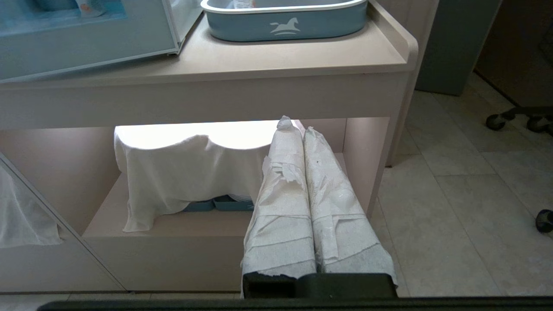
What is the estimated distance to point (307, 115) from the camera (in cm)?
51.8

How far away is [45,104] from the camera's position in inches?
20.05

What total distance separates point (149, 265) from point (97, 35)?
0.738 metres

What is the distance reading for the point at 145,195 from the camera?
0.798 metres

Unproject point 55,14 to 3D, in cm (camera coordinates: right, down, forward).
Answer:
(-46.0, -29.2, 57.9)

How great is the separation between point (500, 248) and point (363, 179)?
0.891m

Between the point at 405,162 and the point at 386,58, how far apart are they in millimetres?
1170

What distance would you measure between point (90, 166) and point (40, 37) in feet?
1.728

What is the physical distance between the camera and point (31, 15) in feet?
1.917

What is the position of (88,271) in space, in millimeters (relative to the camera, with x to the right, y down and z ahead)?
(-645, 394, 950)

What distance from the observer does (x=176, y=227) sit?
82.4 cm

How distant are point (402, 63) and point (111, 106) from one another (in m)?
0.510

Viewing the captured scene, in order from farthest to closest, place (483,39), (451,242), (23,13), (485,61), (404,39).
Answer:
(485,61), (483,39), (451,242), (23,13), (404,39)

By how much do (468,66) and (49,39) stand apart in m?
2.155

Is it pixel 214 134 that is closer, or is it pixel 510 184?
pixel 214 134

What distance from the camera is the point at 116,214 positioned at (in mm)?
870

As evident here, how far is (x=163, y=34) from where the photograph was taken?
47.3 centimetres

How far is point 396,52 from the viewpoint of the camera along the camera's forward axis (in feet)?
1.543

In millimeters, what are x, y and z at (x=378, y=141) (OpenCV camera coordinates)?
(213, -30, 595)

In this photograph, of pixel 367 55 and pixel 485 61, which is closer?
pixel 367 55

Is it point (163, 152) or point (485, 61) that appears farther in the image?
point (485, 61)

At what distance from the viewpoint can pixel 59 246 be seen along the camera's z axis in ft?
2.789

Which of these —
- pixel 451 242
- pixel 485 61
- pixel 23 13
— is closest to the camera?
pixel 23 13
